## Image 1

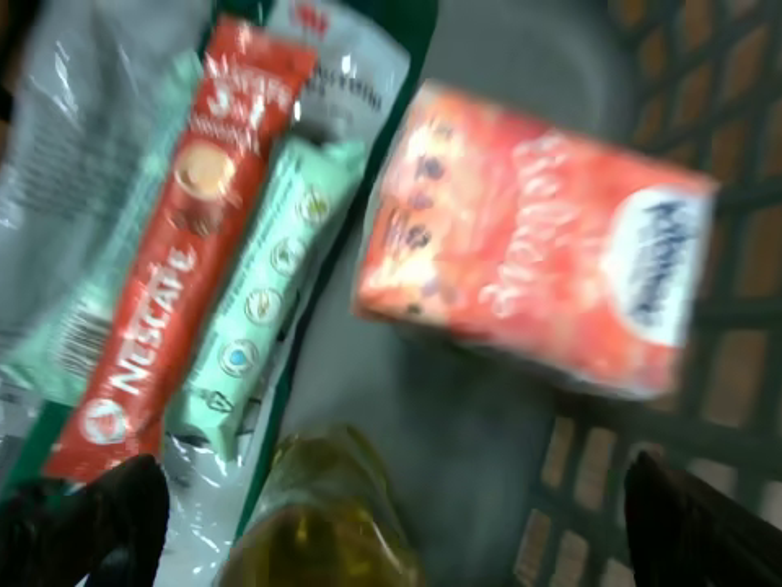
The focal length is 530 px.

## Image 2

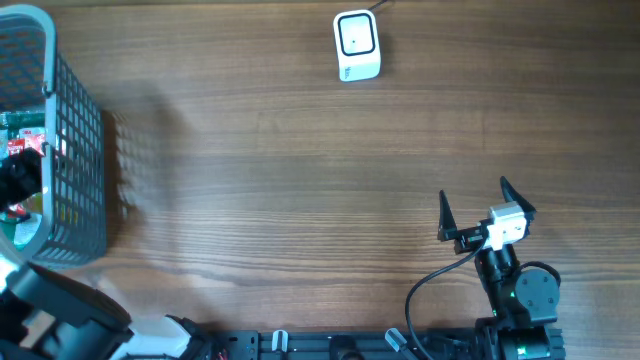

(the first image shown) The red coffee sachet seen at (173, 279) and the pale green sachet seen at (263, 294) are 1.1 inches apart.
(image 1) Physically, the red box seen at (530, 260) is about 2.9 inches in length.
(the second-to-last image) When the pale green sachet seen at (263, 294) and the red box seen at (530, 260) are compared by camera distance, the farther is the pale green sachet.
